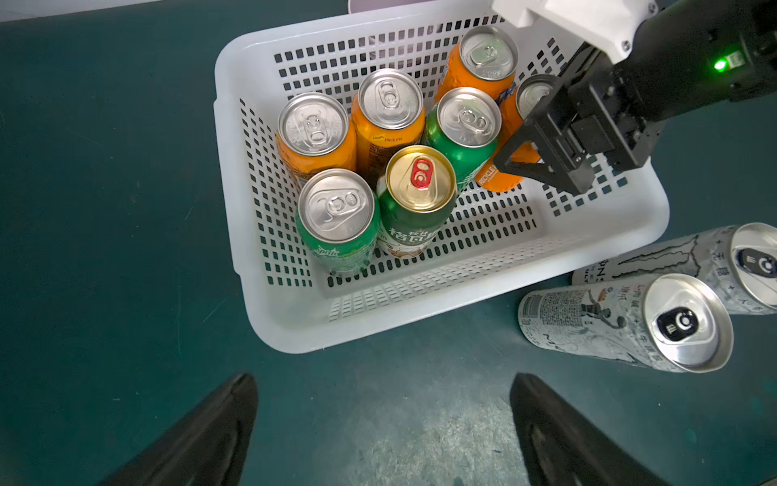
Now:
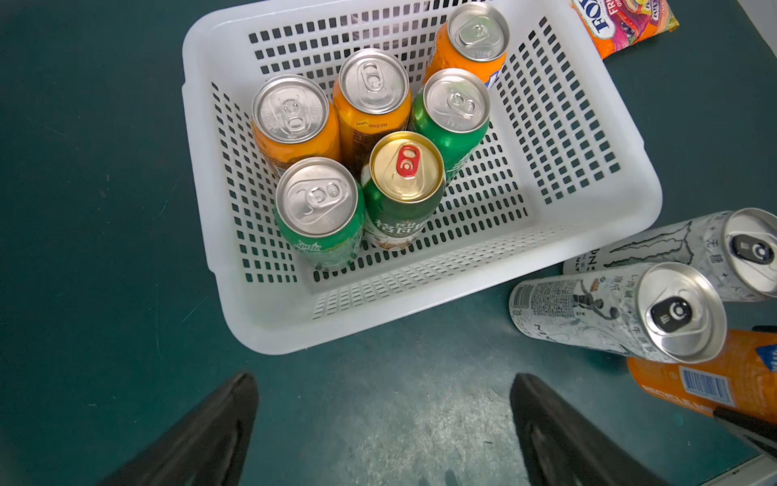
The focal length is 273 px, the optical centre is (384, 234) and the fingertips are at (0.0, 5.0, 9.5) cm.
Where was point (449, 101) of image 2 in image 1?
[461, 117]
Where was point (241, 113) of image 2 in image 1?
[265, 127]
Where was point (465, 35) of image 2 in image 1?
[476, 55]
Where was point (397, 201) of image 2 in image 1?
[411, 211]
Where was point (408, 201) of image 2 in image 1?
[421, 211]
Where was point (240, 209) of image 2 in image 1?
[263, 215]
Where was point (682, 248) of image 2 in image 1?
[689, 261]
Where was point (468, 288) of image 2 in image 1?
[479, 295]
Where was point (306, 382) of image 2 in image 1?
[318, 384]
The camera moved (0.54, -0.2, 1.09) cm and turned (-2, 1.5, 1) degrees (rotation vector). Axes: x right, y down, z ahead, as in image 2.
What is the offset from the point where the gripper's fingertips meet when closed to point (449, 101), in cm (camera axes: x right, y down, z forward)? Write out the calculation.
Same point in image 1: (461, 117)
Lens distortion: small
Without the rotation = (461, 117) rotated by (2, -1.5, -1) degrees = (452, 105)
Shift in y = 105 - 101 = 4 px, too small to triangulate
Depth by eye ≈ 21.1 cm
Right of the camera ≈ 5.0 cm
Down from the camera ≈ -9.7 cm
Offset = (right, down, depth) - fingertips = (5.0, -9.7, 21.1) - (0.0, 5.0, 9.5) = (5.0, -14.7, 11.6) cm
Is that point where the fingertips would close? no
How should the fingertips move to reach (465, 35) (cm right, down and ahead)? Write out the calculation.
Same point in image 1: (476, 55)
Lens distortion: small
Without the rotation = (476, 55) rotated by (2, -1.5, -1) degrees = (467, 41)
Shift in y = 41 - 35 = 6 px, too small to triangulate
Depth by eye ≈ 22.3 cm
Right of the camera ≈ 6.6 cm
Down from the camera ≈ -15.3 cm
Offset = (right, down, depth) - fingertips = (6.6, -15.3, 22.3) - (0.0, 5.0, 9.5) = (6.6, -20.3, 12.8) cm
Is that point where the fingertips would close? no
